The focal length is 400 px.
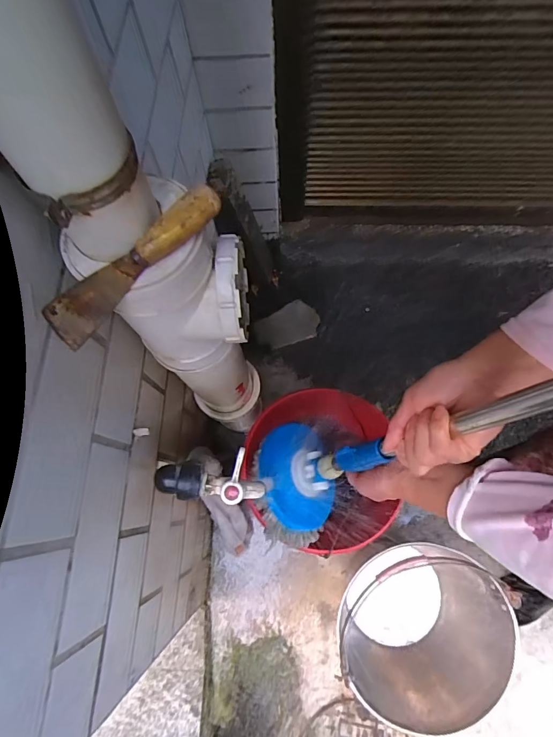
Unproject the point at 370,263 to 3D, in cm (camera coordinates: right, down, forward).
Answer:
(29.9, -33.5, 126.2)

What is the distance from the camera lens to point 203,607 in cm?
102.5

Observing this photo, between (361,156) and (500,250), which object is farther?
(500,250)

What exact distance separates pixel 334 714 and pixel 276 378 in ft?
2.833

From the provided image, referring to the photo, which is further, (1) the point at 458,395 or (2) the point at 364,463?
(2) the point at 364,463

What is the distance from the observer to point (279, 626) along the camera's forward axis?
1.026 meters

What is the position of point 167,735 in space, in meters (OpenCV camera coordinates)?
(-0.264, 0.888, 0.959)

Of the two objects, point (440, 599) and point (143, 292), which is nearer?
point (143, 292)

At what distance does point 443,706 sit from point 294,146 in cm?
131.7

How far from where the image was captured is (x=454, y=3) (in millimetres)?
730

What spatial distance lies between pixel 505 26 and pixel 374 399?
33.99 inches

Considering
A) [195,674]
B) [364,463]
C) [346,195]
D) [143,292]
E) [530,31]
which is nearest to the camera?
[143,292]

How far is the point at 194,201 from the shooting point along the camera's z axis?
11.78 inches

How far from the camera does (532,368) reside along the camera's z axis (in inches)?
12.25

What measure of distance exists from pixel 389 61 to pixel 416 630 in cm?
131.3

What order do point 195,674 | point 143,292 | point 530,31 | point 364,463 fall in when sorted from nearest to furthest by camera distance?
point 143,292 → point 364,463 → point 530,31 → point 195,674

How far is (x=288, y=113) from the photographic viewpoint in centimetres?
98.3

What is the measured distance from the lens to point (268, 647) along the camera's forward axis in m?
1.019

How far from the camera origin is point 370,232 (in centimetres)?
129.4

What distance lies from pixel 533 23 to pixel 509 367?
82.8 cm

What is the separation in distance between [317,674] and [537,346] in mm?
1063

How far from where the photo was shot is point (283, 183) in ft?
3.847

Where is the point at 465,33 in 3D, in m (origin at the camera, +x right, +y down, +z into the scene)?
(0.367, -0.649, 0.769)
